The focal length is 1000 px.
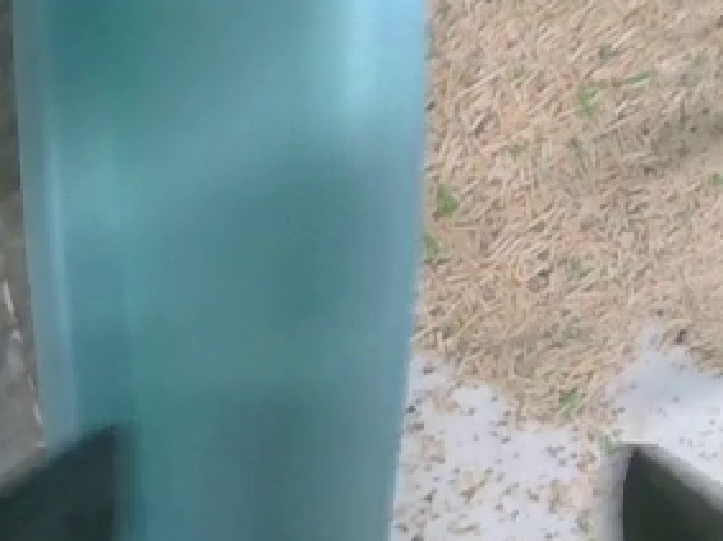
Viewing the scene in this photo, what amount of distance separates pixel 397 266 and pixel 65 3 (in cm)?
8.5

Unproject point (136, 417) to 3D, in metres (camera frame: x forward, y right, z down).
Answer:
(0.192, -0.043, 0.028)

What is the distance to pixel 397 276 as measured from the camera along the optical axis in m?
0.149

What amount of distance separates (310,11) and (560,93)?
0.213 m

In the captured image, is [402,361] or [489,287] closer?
[402,361]

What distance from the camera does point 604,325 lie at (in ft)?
1.157

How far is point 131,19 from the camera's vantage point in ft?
0.601

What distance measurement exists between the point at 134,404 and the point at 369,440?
2.33 inches

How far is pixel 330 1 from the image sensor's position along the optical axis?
5.54 inches

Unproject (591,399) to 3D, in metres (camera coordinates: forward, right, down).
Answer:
(0.352, 0.082, 0.046)

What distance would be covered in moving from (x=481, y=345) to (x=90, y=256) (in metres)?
0.171

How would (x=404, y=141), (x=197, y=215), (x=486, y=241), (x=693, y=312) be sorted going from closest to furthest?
1. (x=404, y=141)
2. (x=197, y=215)
3. (x=486, y=241)
4. (x=693, y=312)

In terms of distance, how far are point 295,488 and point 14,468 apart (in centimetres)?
14.6

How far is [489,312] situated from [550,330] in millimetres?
26

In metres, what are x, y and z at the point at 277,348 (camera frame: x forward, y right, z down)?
(0.153, -0.013, 0.012)

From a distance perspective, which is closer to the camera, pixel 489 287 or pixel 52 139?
pixel 52 139

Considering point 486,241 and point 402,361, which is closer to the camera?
point 402,361

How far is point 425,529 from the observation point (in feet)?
1.064

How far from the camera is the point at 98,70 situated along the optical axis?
0.621 ft

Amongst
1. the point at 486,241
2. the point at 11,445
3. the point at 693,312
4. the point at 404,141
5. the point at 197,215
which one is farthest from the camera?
the point at 693,312

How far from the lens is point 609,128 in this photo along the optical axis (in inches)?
13.76

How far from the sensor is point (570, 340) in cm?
34.7

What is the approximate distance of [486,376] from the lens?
1.090 ft
